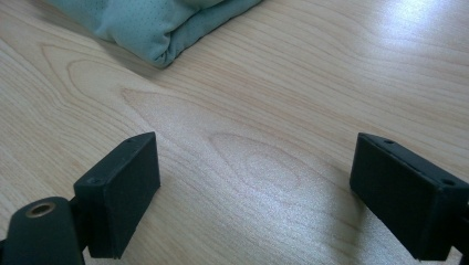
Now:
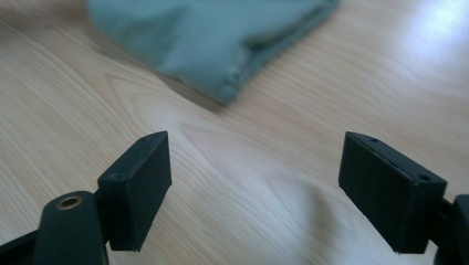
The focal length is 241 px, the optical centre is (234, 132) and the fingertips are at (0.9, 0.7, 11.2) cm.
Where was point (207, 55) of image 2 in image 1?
[138, 10]
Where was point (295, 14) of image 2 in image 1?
out of view
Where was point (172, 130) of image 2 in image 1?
[109, 95]
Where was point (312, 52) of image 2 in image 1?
[268, 14]
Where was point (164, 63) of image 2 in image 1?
[100, 25]
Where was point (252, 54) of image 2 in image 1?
[192, 13]
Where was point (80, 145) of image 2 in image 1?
[4, 116]
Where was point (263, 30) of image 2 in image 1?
out of view
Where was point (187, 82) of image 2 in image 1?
[119, 42]
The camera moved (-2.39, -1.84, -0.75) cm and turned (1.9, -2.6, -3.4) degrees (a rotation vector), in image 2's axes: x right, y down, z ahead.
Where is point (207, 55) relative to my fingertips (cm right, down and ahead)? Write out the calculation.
Match in image 1: (138, 10)
Lens distortion: small
Without the rotation = (138, 10) rotated by (-1.9, 2.6, 3.4) degrees = (159, 17)
Parallax in x = 159 - 207 = -48 px
Pixels from centre = 159 - 234 = -75 px
Depth = (focal length * move right - pixels from centre * move ahead) / parallax = (241 * (-2.39) - (-75) * (-0.75)) / (-48) = (-575.99 - 56.25) / (-48) = -632.24 / (-48) = 13.2 cm
Right of the camera = (x - centre x) * depth / focal length = (207 - 234) * 13.2 / 241 = -1.5 cm
Down from the camera = (y - centre y) * depth / focal length = (55 - 132) * 13.2 / 241 = -4.2 cm
From the fingertips = (right, down, depth) - fingertips = (-1.5, -4.2, 13.2) - (0.9, 0.7, 11.2) = (-2.4, -4.9, 2.0) cm
Between the fingers? no
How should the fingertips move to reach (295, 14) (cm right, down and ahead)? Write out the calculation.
Match in image 1: out of view, so can't triangulate
Estimated depth: about 16.7 cm
Right of the camera = (x - centre x) * depth / focal length = (295 - 234) * 16.7 / 241 = 4.2 cm
Down from the camera = (y - centre y) * depth / focal length = (14 - 132) * 16.7 / 241 = -8.2 cm
From the fingertips = (right, down, depth) - fingertips = (4.2, -8.2, 16.7) - (0.9, 0.7, 11.2) = (3.3, -8.9, 5.5) cm
Between the fingers? no
